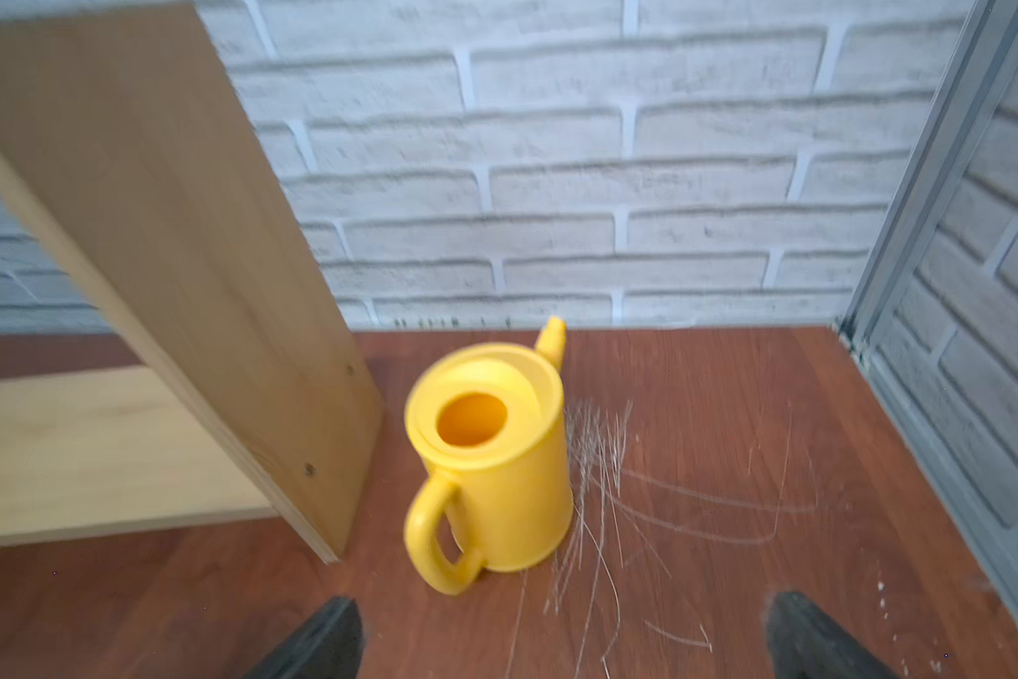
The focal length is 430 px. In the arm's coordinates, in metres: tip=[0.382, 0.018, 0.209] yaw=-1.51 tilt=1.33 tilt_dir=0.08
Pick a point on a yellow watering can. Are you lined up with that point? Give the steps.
Yellow watering can: at (484, 403)
Spot straight below the gripper: below the picture
Gap right in the picture ≈ -0.062 m
Gap up in the picture ≈ 0.158 m
Picture right, in the arm's axes = (cos(yaw), sin(yaw)) = (cos(-1.51), sin(-1.51)) = (0.061, -0.998)
Picture up, in the arm's axes = (-sin(yaw), cos(yaw)) = (0.998, 0.061)
Move = gap right * picture right + gap up * picture up = -0.062 * (0.061, -0.998) + 0.158 * (0.998, 0.061) = (0.154, 0.072) m
Target = tip + move = (0.382, 0.018) + (0.154, 0.072) = (0.536, 0.090) m
Distance to move = sqrt(0.154^2 + 0.072^2) = 0.170 m
Lined up (within 0.02 m)? 0.170 >= 0.02, so no
